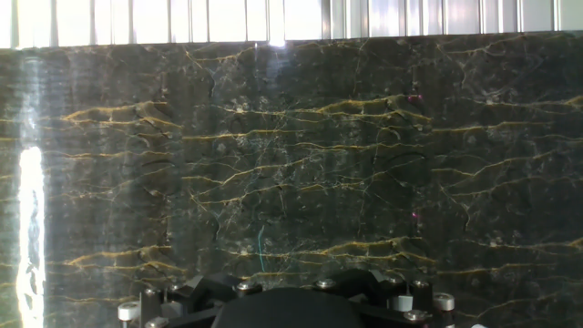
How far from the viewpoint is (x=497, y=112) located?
1.364ft

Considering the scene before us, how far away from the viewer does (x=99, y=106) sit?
1.344ft

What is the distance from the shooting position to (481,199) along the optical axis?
415 mm

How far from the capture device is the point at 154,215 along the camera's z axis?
0.409 m

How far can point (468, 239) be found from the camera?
16.34 inches

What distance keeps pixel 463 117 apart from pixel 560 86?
104 mm

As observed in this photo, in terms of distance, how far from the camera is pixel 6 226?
408mm

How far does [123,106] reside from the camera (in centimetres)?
41.0

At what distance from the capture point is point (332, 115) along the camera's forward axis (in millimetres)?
414

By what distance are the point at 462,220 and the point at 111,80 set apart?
37.6 centimetres

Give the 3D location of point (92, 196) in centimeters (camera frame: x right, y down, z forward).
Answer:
(-19.9, 3.6, 40.9)

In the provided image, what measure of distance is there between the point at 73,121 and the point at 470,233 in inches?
16.18

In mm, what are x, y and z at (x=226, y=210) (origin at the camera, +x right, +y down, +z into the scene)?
(-68, 50, 411)

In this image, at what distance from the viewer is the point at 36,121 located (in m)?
0.408

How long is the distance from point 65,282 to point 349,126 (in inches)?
12.69

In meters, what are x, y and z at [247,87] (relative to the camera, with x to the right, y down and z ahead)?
(-0.047, -0.073, 0.413)

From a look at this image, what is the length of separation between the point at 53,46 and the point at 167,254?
237 millimetres

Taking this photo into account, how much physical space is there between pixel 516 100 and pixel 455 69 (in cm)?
6.9
